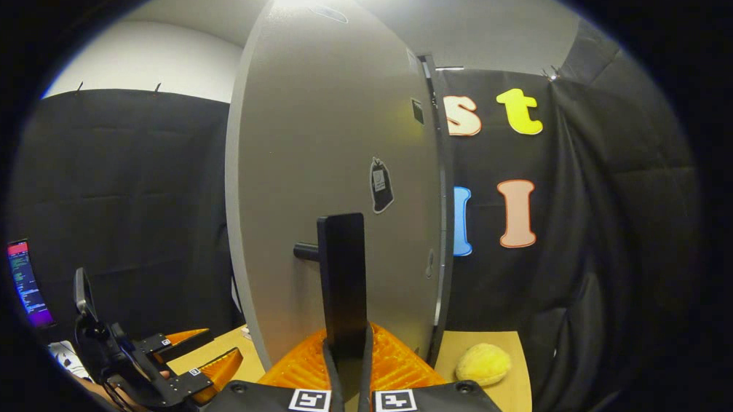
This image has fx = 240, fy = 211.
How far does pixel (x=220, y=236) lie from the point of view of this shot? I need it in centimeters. It's roughly 94.8 cm from the lens.
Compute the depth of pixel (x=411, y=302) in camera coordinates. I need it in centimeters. 28.9 cm or so.
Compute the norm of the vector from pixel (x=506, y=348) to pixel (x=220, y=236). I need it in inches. 52.5 in or so.
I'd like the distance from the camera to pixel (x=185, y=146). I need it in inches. Depth: 38.9 in.
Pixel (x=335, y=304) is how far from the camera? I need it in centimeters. Close to 10.2 cm.
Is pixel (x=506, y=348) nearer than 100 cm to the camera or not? Yes.
